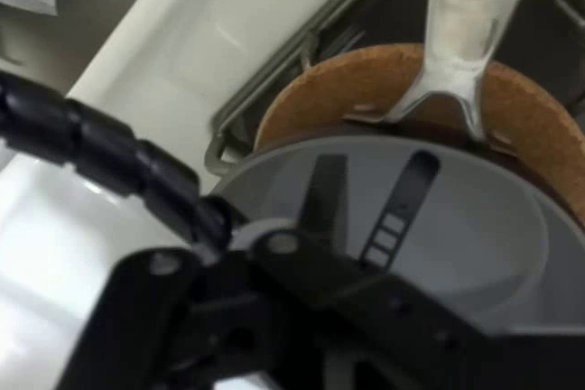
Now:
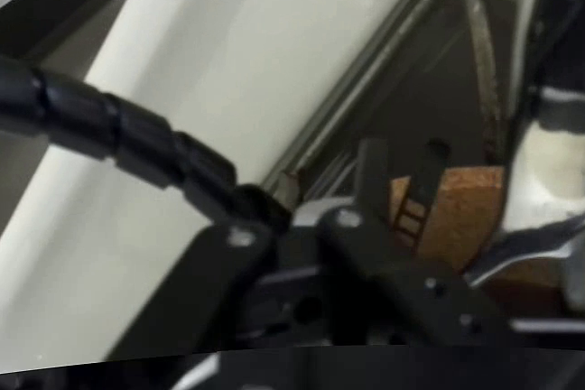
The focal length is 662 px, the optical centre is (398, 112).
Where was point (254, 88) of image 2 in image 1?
out of view
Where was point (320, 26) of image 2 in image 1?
out of view
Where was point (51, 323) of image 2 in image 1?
[131, 111]
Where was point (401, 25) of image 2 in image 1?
out of view
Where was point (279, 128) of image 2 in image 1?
out of view
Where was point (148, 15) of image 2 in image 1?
out of view
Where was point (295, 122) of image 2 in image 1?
out of view
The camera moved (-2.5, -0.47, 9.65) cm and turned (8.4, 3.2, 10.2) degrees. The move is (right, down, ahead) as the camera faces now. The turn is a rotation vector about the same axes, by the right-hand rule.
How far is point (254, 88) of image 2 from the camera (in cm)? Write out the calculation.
In image 1: out of view, so can't triangulate
Depth by eye ~ 23.1 cm
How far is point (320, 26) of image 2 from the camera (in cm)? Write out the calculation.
In image 1: out of view, so can't triangulate
Depth by eye ~ 22.1 cm
